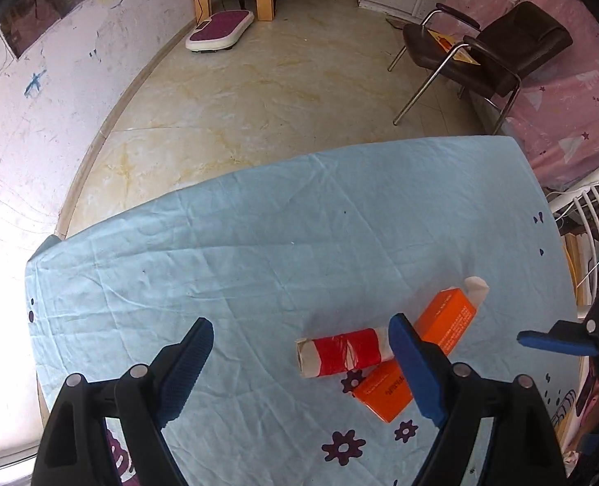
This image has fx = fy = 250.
- light blue tablecloth position in the image: (256, 240)
- the spot at pixel (423, 206) to the long orange carton at (445, 328) straight line: 3 in
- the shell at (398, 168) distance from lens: Shell not found
- the spot at pixel (315, 134) observed depth: 42 in
